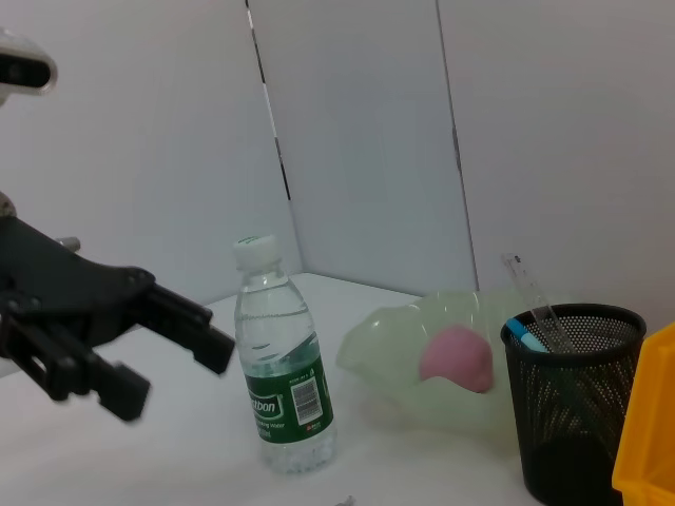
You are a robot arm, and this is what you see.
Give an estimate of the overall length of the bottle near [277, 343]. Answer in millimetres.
178 mm.
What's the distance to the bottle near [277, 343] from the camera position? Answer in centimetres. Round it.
46 cm.
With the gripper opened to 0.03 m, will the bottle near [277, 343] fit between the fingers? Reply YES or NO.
NO.
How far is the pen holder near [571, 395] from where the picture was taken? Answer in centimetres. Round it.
37 cm.
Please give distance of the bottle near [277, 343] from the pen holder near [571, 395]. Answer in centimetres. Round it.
20 cm.
